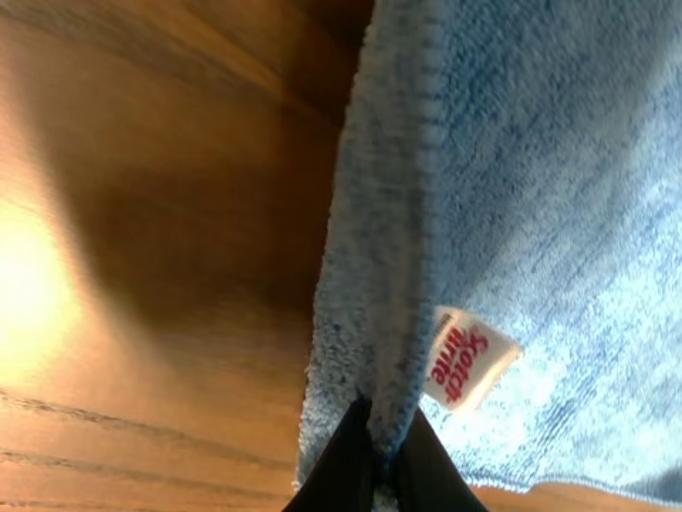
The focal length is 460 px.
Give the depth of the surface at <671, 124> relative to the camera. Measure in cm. Seen from the camera, the surface at <671, 124> lies at a depth of 10.0 cm.
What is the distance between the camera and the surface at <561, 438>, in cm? In this image, the depth of the surface at <561, 438> is roughly 15.2 cm.
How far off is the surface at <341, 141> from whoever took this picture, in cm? From where the picture was taken, the surface at <341, 141> is about 8.3 cm away.
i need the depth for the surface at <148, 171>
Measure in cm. Relative to the camera, the surface at <148, 171> sits at a depth of 7.6 cm.
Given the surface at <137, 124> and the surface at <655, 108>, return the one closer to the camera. Of the surface at <137, 124> and the surface at <655, 108>, the lower depth value goes to the surface at <137, 124>.
